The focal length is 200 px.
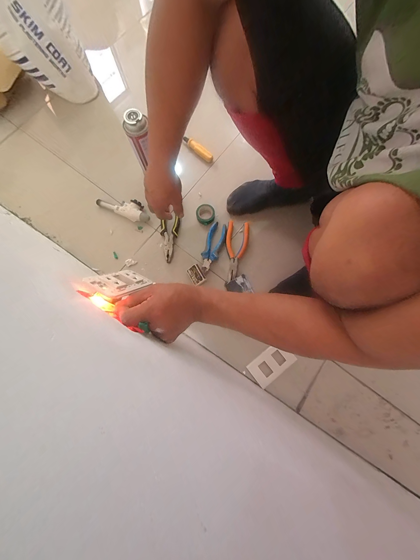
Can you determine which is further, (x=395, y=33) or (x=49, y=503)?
(x=49, y=503)

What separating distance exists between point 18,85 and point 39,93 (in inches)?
2.22

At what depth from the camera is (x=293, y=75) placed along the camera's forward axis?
0.327 metres

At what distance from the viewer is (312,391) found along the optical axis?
519 millimetres

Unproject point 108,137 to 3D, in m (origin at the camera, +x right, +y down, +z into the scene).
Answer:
(-0.377, -0.531, 0.762)

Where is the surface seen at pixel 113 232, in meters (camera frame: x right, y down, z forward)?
(-0.289, -0.144, 0.615)

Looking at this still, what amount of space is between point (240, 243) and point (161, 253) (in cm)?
23.7

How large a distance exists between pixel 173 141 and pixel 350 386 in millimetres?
698

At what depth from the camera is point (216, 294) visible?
0.330 meters

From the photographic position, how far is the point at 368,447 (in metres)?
0.492

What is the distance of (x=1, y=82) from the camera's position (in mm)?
644

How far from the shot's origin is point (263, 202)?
0.613 meters

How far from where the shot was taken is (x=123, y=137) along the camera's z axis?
2.573 ft

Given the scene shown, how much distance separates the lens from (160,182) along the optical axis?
16.79 inches

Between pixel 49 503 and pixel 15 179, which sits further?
pixel 15 179

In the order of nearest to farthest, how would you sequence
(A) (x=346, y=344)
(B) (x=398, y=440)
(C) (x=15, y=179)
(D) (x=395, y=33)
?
(D) (x=395, y=33)
(A) (x=346, y=344)
(B) (x=398, y=440)
(C) (x=15, y=179)

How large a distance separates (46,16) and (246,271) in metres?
0.876

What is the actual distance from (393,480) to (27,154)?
138.9 cm

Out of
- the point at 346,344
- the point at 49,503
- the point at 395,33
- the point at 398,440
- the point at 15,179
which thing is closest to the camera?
the point at 395,33

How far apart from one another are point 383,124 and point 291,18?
214 millimetres

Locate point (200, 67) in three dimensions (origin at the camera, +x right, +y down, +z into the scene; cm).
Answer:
(-1.4, -30.8, 29.7)

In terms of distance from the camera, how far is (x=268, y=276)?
603 millimetres
